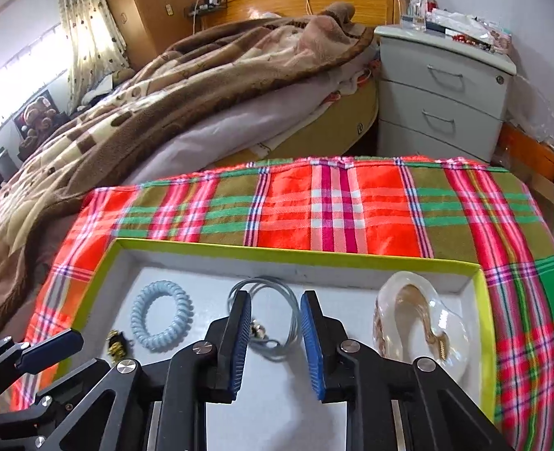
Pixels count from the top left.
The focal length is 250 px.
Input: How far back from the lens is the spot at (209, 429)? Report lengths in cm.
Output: Maybe 11.1 centimeters.
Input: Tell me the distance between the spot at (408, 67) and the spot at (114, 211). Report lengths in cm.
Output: approx 74.0 centimeters
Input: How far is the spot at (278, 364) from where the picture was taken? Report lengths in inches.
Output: It's 5.3 inches away.
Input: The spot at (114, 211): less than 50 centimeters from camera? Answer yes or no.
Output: yes
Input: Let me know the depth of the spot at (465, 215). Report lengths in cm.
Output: Depth: 17.1 centimeters.
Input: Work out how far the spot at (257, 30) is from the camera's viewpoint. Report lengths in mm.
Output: Maybe 769 millimeters.
